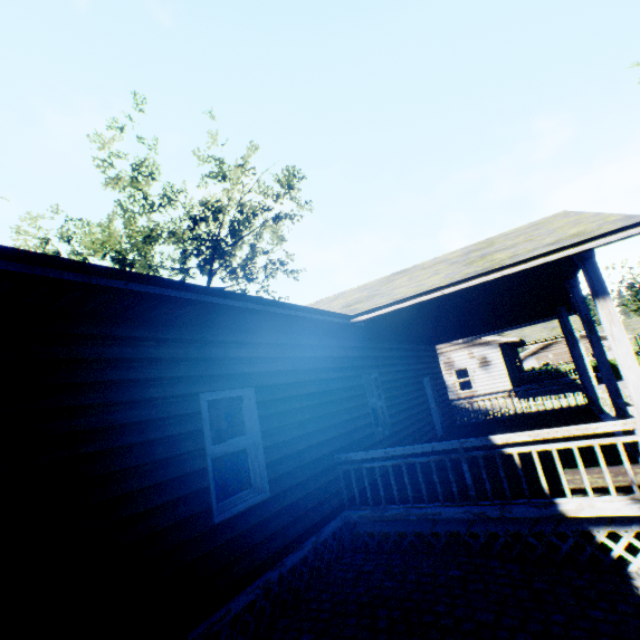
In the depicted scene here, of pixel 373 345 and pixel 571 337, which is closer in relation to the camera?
pixel 373 345

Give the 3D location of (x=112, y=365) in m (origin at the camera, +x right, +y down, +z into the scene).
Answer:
(-2.27, 0.50, 3.99)

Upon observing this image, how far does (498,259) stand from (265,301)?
393 centimetres

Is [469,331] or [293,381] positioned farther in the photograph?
[469,331]

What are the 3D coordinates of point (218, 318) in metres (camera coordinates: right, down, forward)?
(-1.39, -0.01, 4.93)

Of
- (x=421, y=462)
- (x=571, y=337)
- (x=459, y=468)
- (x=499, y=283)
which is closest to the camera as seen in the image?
(x=499, y=283)

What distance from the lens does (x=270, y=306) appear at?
4.61m

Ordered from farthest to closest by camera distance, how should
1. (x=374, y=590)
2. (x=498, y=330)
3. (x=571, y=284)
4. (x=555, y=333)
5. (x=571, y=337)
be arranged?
(x=555, y=333)
(x=498, y=330)
(x=571, y=337)
(x=571, y=284)
(x=374, y=590)

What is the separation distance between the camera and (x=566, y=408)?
43.2 feet

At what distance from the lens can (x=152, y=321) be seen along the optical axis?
4.46 meters

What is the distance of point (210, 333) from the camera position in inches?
208

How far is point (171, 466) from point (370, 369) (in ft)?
20.2

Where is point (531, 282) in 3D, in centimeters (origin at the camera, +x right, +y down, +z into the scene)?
(400, -72, 664)

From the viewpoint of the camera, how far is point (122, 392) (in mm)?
4000

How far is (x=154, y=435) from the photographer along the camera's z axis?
13.7 feet

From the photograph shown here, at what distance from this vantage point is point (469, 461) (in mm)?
8729

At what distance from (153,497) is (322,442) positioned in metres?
3.42

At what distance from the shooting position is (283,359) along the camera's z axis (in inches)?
257

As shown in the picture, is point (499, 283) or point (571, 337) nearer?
point (499, 283)

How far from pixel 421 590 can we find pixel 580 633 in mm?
1807

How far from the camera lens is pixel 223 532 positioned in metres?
4.57

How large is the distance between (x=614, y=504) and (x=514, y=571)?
1620 mm

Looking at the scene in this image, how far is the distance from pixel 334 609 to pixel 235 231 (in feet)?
85.7
